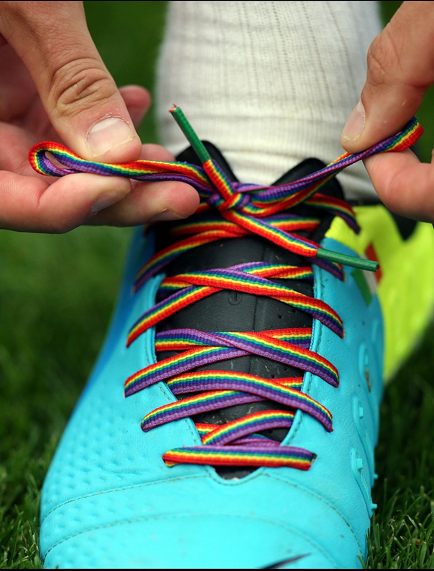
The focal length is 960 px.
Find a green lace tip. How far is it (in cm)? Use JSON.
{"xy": [348, 260], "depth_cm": 30.3}
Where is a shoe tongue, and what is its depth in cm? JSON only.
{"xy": [245, 304], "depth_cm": 30.4}
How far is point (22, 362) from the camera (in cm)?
40.9
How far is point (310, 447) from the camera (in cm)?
27.8
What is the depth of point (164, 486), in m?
0.271
